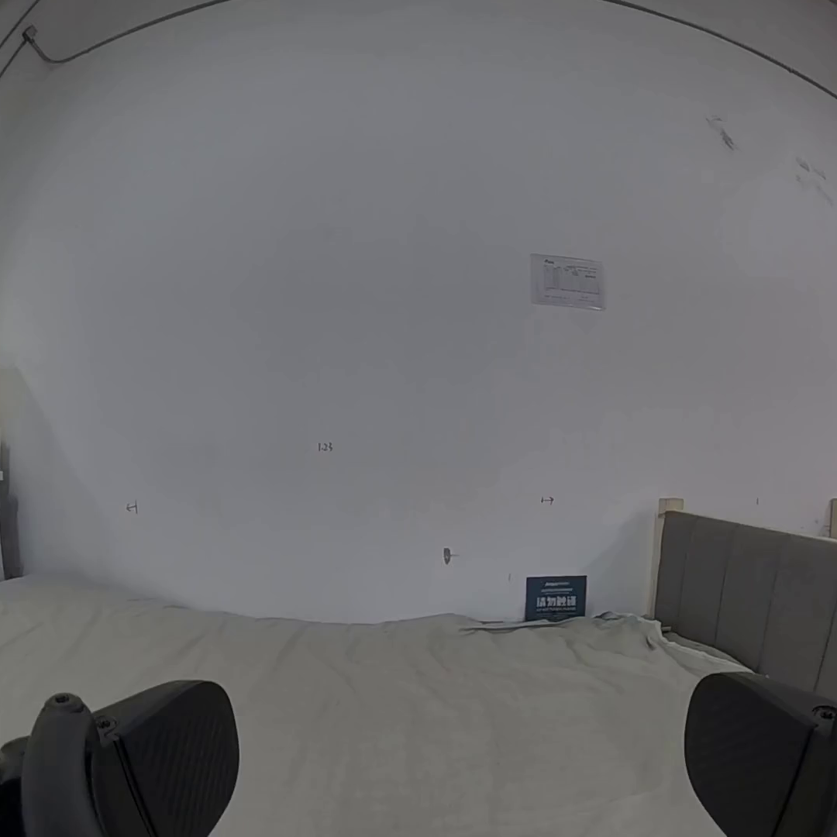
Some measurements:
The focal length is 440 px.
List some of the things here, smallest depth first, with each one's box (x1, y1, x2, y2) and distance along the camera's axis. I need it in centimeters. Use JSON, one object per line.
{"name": "white paper notice", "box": [531, 255, 604, 310], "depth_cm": 120.2}
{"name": "dark sign", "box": [524, 575, 587, 621], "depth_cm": 120.4}

